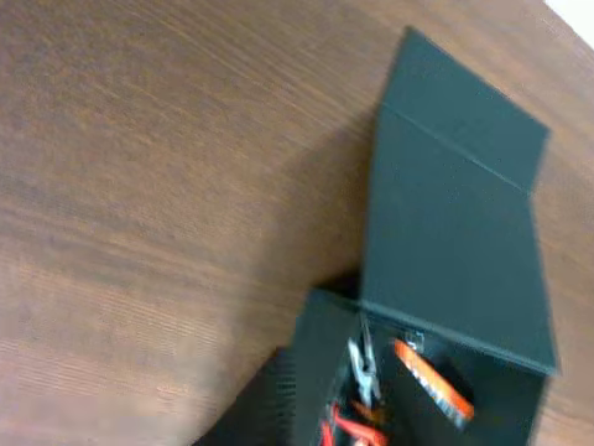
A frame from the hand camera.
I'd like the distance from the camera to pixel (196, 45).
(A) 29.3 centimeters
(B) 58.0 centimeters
(A)
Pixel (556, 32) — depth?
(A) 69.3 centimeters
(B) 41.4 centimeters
(B)
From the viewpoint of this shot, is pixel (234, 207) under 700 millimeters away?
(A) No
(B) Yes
(B)
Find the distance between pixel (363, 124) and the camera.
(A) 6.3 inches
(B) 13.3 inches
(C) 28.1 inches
(B)
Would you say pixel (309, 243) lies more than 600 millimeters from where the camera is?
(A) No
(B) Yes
(A)
